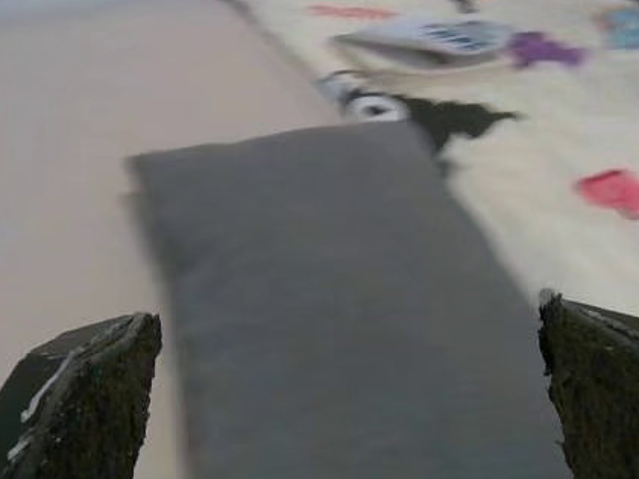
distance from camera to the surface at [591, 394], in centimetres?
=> Around 9.0 cm.
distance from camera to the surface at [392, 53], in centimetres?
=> Around 80.3 cm.
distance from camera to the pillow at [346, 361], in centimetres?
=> Around 37.1 cm.
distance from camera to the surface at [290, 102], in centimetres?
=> Around 77.4 cm.
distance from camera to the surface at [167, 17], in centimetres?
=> Around 90.5 cm.
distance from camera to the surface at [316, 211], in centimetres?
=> Around 45.8 cm.
